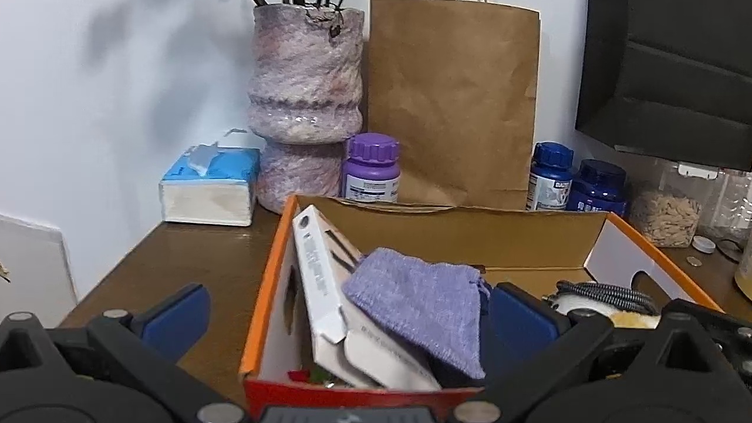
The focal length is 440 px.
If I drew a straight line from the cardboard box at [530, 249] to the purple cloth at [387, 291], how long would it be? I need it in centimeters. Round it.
distance from the cardboard box at [530, 249] to the purple cloth at [387, 291] is roughly 22 centimeters

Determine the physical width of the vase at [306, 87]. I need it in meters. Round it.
For the vase at [306, 87], the width is 0.12 meters.

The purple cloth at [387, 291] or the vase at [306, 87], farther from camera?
As for the purple cloth at [387, 291] and the vase at [306, 87], the farther away is the vase.

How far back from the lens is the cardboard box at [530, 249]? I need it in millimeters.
The range from the camera to the cardboard box at [530, 249] is 409 millimeters.

